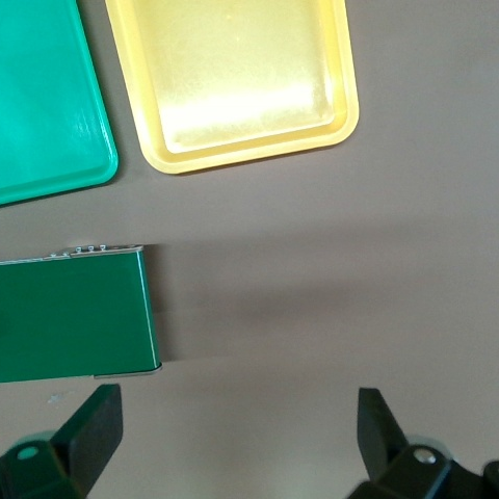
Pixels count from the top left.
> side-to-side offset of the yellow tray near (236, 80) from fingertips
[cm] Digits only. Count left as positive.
2.6
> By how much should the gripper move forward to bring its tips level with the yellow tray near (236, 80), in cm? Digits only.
35.2
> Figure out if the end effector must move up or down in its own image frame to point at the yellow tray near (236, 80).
up
